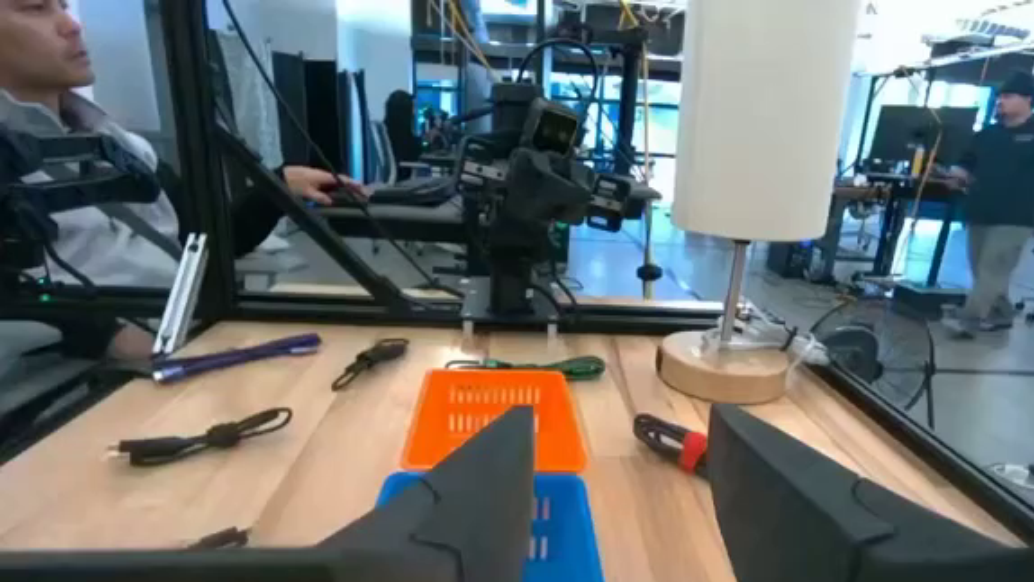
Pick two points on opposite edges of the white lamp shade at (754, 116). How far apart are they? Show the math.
Physical size ≈ 14.4 cm
Edges: (679, 111), (839, 123)
Size in pixels = √((839 - 679)² + (123 - 111)²) = 160 px
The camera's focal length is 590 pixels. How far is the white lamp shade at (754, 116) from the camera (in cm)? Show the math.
Depth = focal length × physical size / size in pixels = 590 × 14.4 / 160 = 53.1 cm
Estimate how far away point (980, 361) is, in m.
3.431
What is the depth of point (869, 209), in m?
4.562
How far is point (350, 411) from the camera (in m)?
0.524
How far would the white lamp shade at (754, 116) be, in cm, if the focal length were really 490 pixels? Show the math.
Depth = focal length × physical size / size in pixels = 490 × 14.4 / 160 = 44.1 cm
